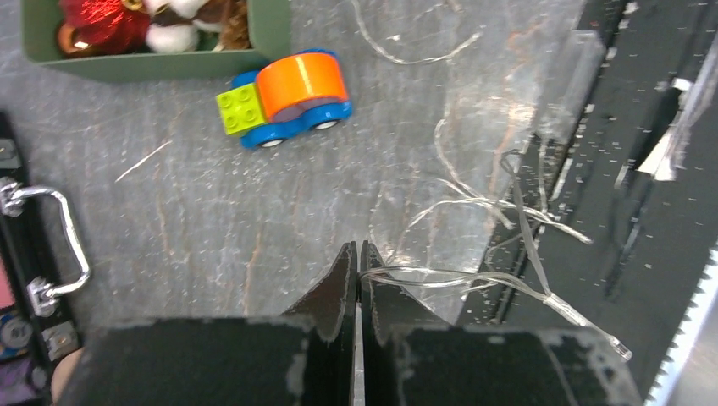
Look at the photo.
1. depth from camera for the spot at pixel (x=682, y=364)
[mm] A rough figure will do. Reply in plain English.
Looking through the camera, the spot at pixel (x=682, y=364) is about 266 mm away.
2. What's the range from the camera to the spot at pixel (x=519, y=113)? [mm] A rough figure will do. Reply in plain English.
Looking through the camera, the spot at pixel (x=519, y=113) is about 279 mm away.
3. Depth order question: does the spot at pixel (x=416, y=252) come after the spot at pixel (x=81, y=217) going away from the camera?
no
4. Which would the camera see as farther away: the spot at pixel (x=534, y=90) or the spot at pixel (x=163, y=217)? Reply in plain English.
Comparing how far the spot at pixel (x=534, y=90) and the spot at pixel (x=163, y=217) are from the camera, the farther is the spot at pixel (x=163, y=217).
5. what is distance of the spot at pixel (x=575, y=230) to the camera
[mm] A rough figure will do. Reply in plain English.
The spot at pixel (x=575, y=230) sits 275 mm from the camera.
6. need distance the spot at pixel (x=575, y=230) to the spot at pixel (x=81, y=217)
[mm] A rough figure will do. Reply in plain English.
In the real scene, the spot at pixel (x=575, y=230) and the spot at pixel (x=81, y=217) are separated by 439 mm, point to point.
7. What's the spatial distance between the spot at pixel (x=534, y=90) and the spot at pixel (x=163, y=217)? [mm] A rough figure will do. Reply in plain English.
A straight line from the spot at pixel (x=534, y=90) to the spot at pixel (x=163, y=217) would be 334 mm long.
